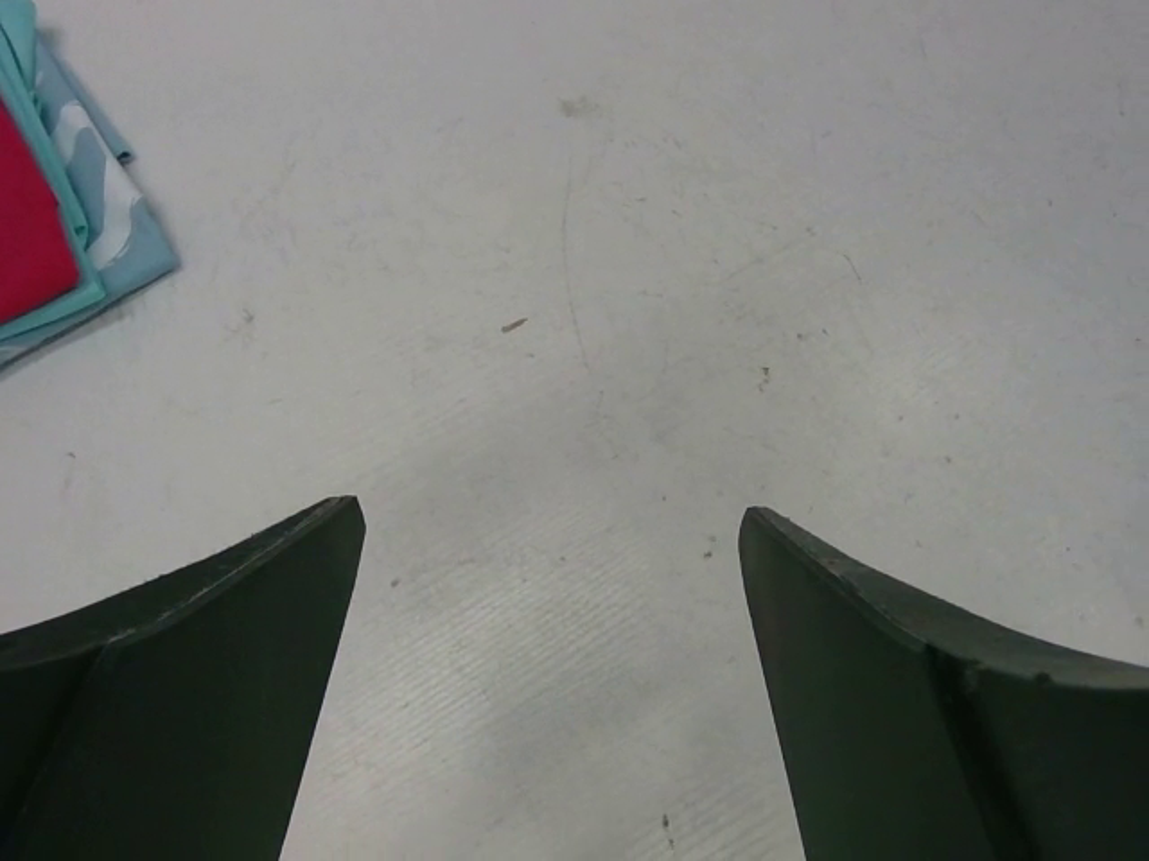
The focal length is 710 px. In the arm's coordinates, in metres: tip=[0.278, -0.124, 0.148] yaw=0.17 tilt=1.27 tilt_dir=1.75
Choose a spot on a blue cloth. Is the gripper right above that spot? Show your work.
Blue cloth: at (130, 250)
Going straight down, the gripper lands at: (571, 612)
Offset right in the image ≈ -0.208 m
Offset up in the image ≈ 0.162 m
Image right, in the arm's axes = (cos(yaw), sin(yaw)) = (cos(0.17), sin(0.17)) = (0.986, 0.169)
Image up, in the arm's axes = (-sin(yaw), cos(yaw)) = (-0.169, 0.986)
Move = offset right × image right + offset up × image up = -0.208 × (0.986, 0.169) + 0.162 × (-0.169, 0.986) = (-0.232, 0.125) m
New position = tip + move = (0.278, -0.124) + (-0.232, 0.125) = (0.046, 0.001) m
Distance to move = √((-0.232)² + 0.125²) = 0.264 m
Lined up (within 0.02 m)? 0.264 ≥ 0.02, so no
